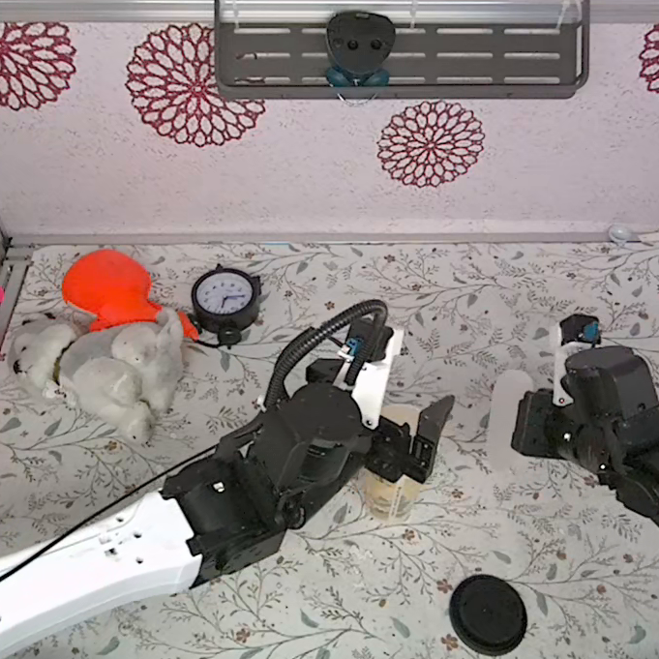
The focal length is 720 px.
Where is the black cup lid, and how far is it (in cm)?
(488, 612), 83.8 cm
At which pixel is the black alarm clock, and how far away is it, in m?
(226, 300), 1.118 m
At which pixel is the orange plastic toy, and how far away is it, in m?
(113, 285), 1.081 m
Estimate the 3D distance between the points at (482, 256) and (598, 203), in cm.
22.5
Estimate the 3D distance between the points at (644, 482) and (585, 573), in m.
0.376
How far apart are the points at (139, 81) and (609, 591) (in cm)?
92.3
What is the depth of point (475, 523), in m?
0.919
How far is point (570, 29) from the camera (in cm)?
95.3
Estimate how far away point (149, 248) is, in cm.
123.1
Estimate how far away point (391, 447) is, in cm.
62.9
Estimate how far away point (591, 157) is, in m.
1.168
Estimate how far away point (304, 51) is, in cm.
95.5
